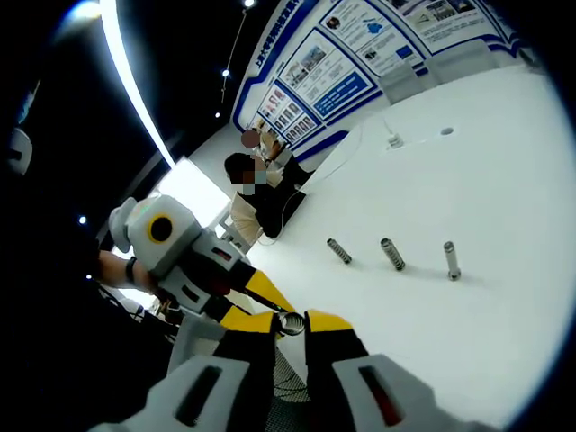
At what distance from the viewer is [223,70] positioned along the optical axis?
2.61 m

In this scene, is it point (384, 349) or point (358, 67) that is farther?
point (358, 67)

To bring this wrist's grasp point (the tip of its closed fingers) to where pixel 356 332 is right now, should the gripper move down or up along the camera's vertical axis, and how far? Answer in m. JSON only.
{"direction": "down", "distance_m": 0.080}

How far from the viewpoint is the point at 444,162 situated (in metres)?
0.27

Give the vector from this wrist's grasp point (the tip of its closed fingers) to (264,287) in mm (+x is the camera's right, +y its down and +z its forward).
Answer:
(-26, -9, 22)

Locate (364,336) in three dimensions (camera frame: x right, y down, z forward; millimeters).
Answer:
(92, 141, 192)

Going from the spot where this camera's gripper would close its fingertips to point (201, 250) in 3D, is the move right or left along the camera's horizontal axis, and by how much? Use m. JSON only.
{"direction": "left", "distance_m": 0.095}

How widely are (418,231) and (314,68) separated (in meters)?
2.65

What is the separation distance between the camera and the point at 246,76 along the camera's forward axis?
2.65 meters

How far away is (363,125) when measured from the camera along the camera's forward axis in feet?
3.12

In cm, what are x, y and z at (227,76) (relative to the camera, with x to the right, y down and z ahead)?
(-130.4, -297.3, 284.5)

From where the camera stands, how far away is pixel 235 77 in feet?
9.20

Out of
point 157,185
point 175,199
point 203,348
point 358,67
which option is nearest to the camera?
point 175,199

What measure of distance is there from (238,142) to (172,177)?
6.418ft

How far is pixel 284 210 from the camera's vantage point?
2.364 ft

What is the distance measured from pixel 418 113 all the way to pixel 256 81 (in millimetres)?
3207

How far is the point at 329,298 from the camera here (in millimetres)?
288

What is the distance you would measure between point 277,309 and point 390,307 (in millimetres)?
149

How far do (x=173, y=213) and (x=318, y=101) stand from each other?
9.544 feet

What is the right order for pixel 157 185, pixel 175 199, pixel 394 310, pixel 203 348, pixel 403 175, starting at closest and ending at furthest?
pixel 175 199 → pixel 394 310 → pixel 203 348 → pixel 403 175 → pixel 157 185

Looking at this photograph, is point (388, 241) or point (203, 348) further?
point (203, 348)

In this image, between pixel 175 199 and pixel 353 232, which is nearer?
pixel 175 199

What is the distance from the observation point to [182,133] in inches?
130.99

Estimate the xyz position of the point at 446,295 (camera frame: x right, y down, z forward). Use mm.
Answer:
(173, 81, 145)

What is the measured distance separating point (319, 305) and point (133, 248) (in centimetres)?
27.7

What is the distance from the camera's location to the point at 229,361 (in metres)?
0.05

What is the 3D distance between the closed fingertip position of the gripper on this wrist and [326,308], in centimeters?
17.7
